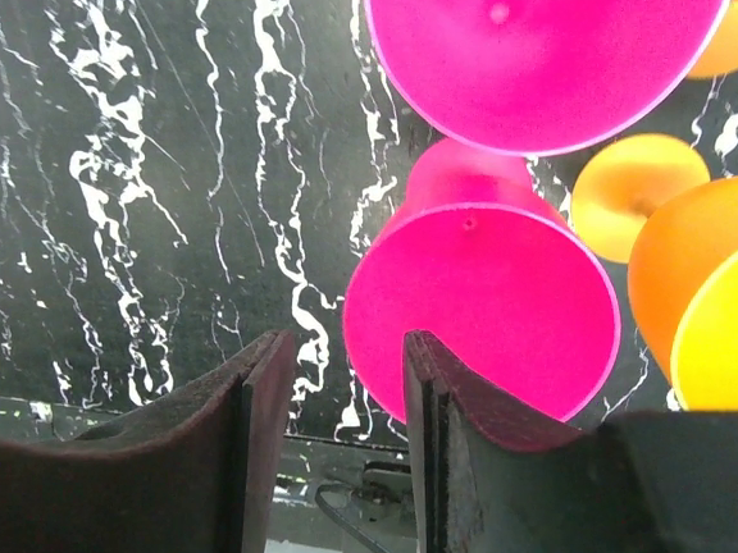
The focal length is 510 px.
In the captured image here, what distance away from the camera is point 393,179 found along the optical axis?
0.994 ft

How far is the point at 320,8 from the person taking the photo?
27.3 cm

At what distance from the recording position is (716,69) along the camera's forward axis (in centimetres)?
25.2

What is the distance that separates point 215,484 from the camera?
0.075 m

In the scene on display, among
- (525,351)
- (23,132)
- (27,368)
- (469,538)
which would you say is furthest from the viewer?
(27,368)

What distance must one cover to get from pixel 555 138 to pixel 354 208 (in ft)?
0.630

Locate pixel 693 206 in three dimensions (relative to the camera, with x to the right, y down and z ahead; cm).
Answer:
(10.9, -2.3, 16.7)

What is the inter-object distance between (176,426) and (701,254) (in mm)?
146

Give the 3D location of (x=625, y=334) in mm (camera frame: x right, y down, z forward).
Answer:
(164, 37, 319)

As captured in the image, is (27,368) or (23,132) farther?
(27,368)

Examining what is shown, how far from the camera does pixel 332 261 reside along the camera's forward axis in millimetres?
331

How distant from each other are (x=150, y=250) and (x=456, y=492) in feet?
1.067

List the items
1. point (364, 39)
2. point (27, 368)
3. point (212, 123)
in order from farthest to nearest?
1. point (27, 368)
2. point (212, 123)
3. point (364, 39)

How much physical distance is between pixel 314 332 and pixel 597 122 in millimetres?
258

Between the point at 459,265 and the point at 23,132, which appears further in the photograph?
the point at 23,132

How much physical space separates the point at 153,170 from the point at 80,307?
132 millimetres

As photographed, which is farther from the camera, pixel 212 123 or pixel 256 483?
pixel 212 123

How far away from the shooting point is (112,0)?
28.8cm

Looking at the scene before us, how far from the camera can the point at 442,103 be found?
5.44 inches

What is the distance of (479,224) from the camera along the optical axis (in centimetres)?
25.0

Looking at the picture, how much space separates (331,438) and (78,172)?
10.28 inches

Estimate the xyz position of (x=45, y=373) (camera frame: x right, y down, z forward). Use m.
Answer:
(-0.266, 0.079, 0.410)

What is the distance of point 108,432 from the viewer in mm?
71
